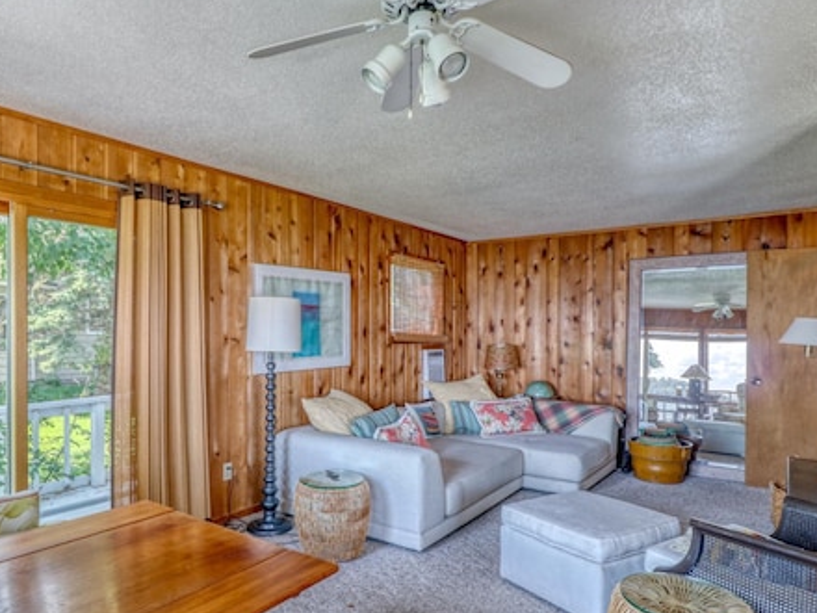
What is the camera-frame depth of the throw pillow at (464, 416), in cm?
499.2
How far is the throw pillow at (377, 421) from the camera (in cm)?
403.1
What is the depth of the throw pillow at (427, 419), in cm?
469.1
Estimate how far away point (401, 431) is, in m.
3.855
